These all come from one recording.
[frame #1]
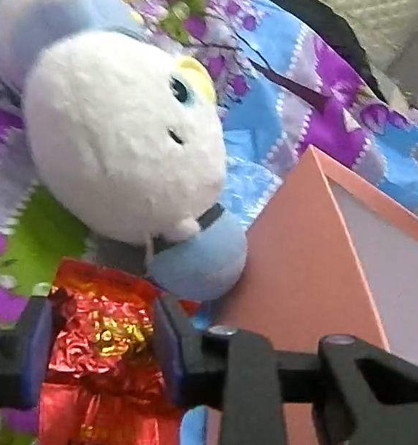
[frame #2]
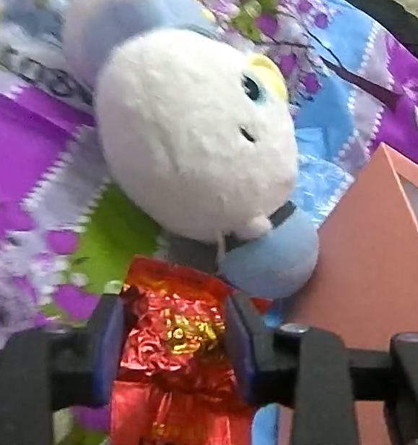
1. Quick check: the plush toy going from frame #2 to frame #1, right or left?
left
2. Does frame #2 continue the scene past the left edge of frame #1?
yes
